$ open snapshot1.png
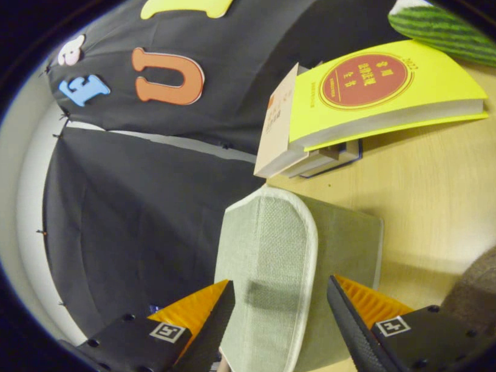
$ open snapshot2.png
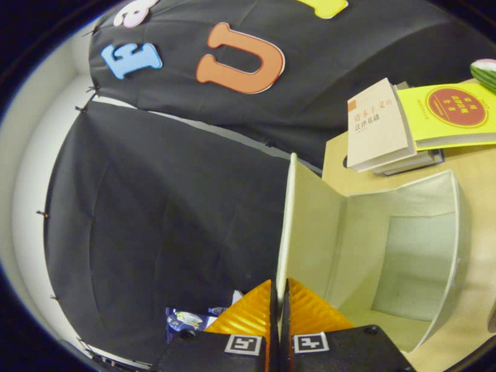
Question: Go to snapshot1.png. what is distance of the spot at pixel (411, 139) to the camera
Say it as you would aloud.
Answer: twenty centimetres

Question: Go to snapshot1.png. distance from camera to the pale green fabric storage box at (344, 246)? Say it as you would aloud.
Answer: eighteen centimetres

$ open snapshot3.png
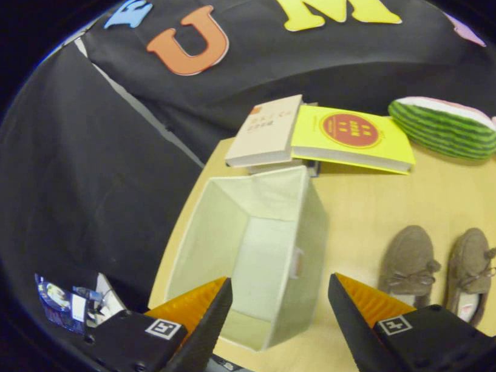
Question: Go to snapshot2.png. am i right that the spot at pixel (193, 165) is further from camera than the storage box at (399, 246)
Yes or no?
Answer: yes

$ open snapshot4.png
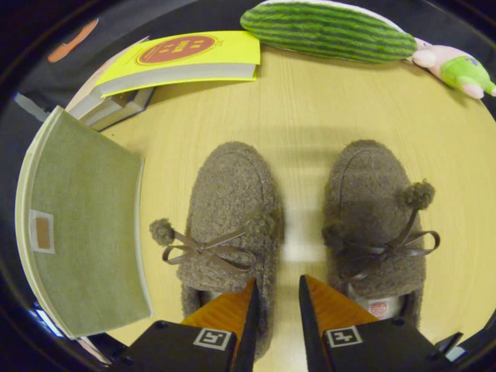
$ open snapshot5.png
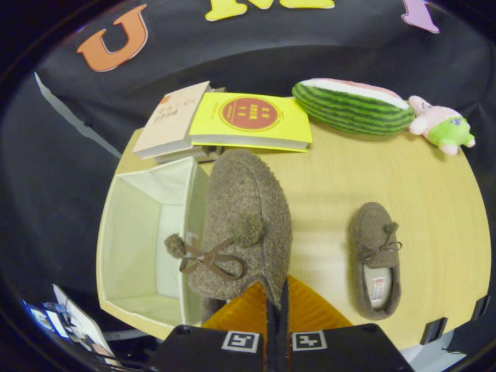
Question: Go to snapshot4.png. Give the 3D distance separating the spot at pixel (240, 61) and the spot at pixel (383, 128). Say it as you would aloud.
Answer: twenty-three centimetres

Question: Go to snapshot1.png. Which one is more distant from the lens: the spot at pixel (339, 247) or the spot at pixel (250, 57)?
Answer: the spot at pixel (250, 57)

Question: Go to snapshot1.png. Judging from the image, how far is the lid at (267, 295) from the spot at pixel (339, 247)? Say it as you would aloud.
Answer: nine centimetres

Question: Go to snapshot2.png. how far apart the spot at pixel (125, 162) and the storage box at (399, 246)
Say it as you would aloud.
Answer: one hundred sixteen centimetres

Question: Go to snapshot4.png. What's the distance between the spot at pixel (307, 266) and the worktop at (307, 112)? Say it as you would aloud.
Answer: twenty-one centimetres

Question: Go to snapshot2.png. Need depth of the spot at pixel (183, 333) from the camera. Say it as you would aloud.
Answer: six centimetres

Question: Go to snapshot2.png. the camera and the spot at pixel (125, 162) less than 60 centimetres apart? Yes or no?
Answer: no

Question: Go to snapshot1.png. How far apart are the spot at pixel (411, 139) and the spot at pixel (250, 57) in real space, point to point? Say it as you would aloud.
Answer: forty-seven centimetres

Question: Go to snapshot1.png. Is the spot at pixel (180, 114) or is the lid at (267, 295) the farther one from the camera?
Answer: the spot at pixel (180, 114)

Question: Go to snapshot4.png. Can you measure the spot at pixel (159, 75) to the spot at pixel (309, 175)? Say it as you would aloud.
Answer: twenty-eight centimetres

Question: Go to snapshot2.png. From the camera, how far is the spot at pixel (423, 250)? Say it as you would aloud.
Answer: twenty-six centimetres

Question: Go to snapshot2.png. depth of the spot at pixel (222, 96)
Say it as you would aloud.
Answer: seventy-seven centimetres

